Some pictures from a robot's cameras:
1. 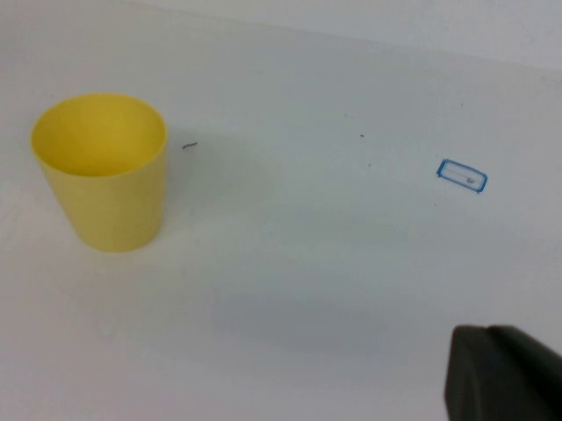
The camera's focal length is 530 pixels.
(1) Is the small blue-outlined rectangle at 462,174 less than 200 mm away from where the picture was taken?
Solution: No
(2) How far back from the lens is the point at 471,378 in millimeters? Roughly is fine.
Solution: 97 mm
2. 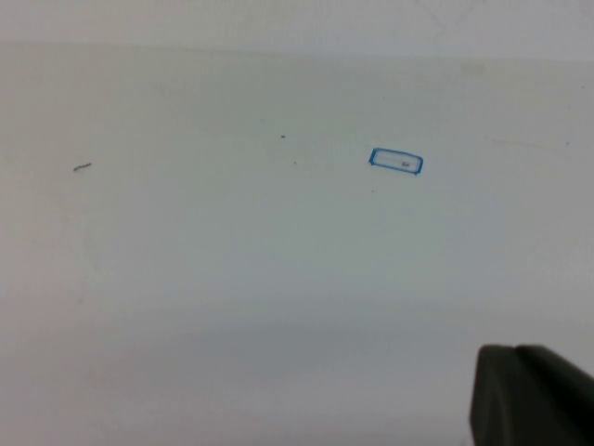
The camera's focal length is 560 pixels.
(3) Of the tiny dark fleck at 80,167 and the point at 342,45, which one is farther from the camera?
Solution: The point at 342,45
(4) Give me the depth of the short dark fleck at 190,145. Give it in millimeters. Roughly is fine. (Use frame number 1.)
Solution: 444 mm
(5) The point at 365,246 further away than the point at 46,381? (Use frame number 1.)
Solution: Yes
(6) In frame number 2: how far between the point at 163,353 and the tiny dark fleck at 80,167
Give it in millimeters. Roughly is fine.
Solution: 181 mm
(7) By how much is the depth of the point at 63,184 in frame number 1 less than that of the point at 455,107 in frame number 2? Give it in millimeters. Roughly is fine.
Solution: 216 mm
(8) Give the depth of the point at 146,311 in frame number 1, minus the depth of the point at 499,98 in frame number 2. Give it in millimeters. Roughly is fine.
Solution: -186 mm
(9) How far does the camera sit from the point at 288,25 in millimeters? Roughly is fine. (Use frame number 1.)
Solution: 595 mm
